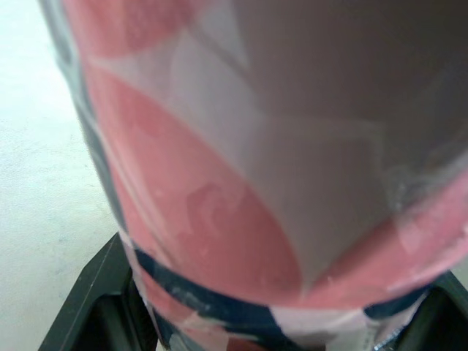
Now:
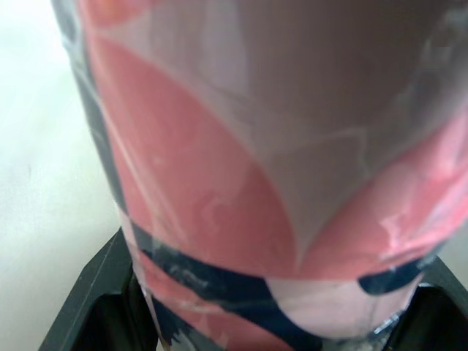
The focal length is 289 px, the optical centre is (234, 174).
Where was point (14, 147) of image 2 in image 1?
out of view
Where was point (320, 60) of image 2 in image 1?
out of view
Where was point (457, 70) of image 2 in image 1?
out of view
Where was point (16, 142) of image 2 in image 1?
out of view
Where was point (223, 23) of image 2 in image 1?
out of view
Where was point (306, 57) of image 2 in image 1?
out of view
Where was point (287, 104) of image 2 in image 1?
out of view
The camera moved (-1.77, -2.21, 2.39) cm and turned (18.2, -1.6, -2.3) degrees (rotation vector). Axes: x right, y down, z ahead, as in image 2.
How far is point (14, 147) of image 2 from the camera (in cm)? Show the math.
Match in image 1: out of view, so can't triangulate
Depth ≈ 10.9 cm
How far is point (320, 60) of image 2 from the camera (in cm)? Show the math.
Match in image 1: out of view, so can't triangulate
Depth ≈ 4.3 cm
